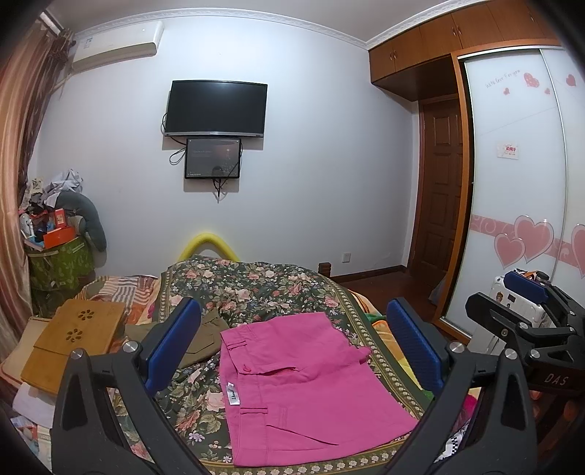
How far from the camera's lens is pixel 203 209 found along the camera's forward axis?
1.574m

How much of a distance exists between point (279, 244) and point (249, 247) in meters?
0.249

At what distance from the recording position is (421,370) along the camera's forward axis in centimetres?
7.0

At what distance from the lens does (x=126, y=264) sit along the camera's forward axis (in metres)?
1.415

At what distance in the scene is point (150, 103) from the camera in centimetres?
121.1

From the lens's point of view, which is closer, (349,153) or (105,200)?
(105,200)

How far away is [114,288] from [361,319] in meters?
1.109

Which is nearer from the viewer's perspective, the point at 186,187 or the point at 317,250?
the point at 186,187

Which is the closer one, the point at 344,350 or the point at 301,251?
the point at 344,350

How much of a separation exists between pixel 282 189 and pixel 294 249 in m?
0.520

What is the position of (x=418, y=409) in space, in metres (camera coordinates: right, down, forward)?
(0.248, 0.344, 0.293)

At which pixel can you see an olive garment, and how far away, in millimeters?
(205,335), 580 millimeters

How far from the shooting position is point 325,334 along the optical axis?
22.69 inches

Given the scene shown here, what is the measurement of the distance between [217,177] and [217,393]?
55.81 inches

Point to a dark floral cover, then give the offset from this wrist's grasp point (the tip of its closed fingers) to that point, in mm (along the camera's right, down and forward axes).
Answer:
[263, 288], offset (-117, 171, 727)

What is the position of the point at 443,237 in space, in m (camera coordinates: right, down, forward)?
(1.501, 0.019, 1.894)

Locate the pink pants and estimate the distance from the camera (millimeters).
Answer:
[311,387], 389 millimeters

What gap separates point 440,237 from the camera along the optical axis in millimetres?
1930

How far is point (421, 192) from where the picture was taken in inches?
85.19

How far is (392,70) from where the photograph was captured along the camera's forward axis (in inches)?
58.41
